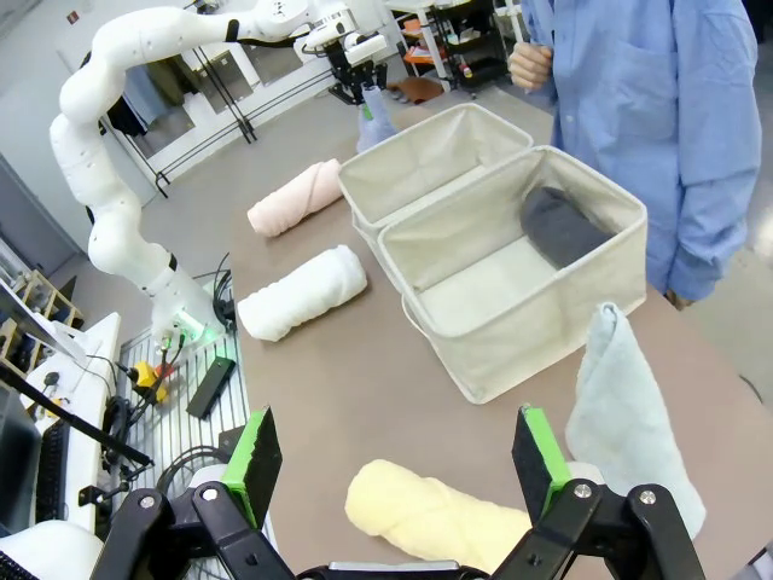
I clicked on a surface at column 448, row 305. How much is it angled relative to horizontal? 2 degrees.
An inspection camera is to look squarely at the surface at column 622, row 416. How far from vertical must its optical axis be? 67 degrees.
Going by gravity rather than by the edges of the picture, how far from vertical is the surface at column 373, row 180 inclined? 1 degree.
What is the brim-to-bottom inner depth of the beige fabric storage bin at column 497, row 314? 14.3 cm.
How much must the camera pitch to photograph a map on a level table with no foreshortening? 46 degrees.
